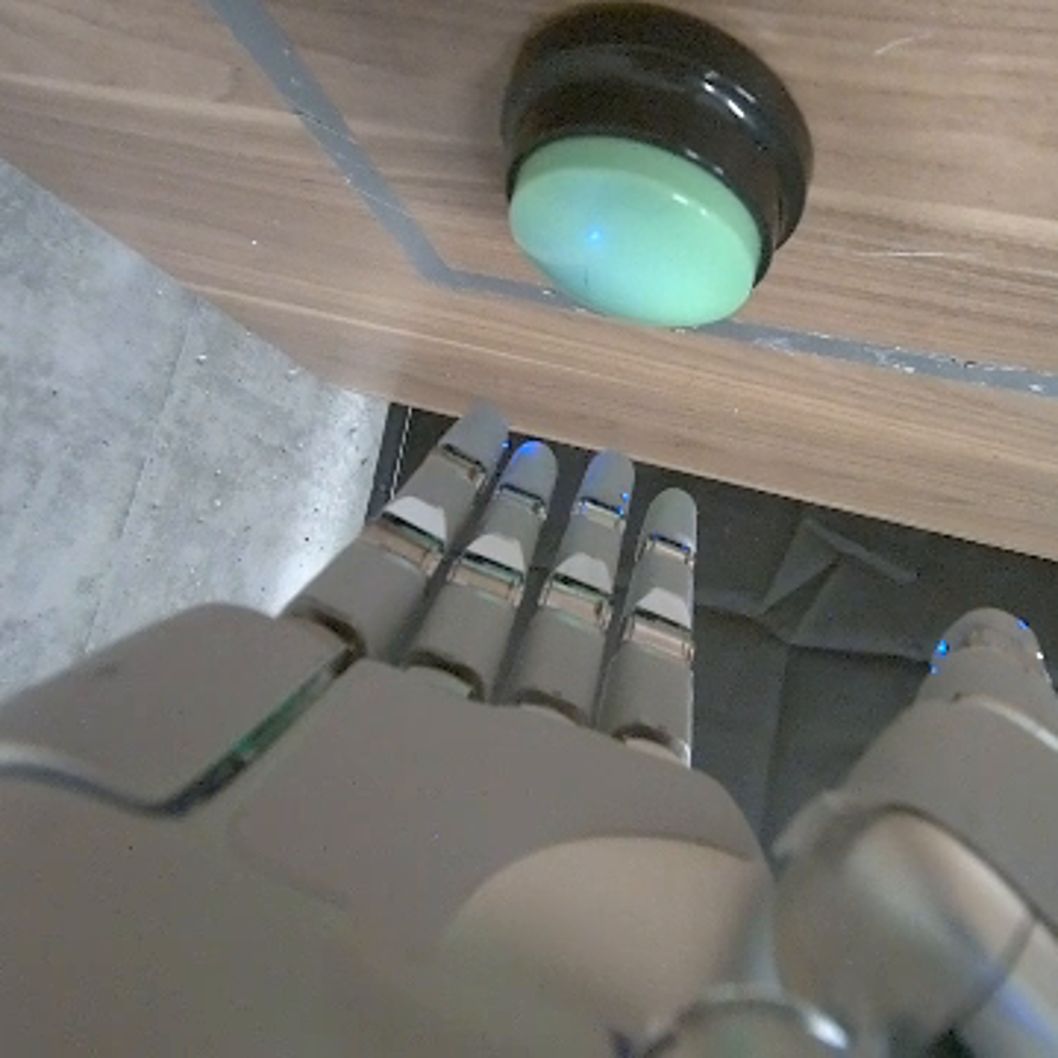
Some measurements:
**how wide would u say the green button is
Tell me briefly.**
Somewhere near 0.064 m.

